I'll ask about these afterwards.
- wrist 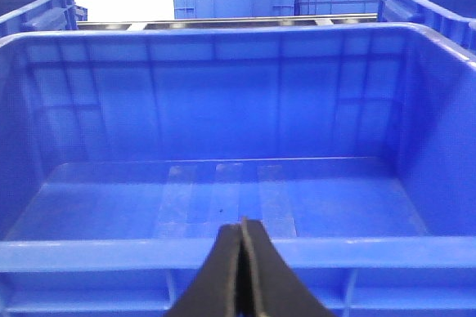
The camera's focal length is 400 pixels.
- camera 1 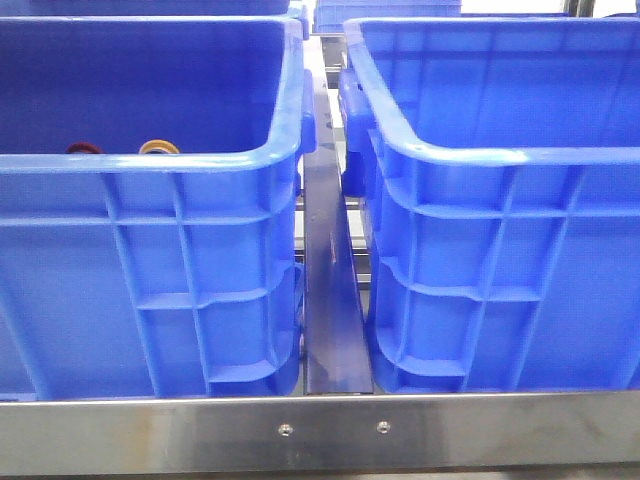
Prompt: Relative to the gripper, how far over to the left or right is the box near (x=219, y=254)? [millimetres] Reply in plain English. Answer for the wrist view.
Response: The sideways correction needed to align the end effector with the box near (x=219, y=254) is 6 mm left.

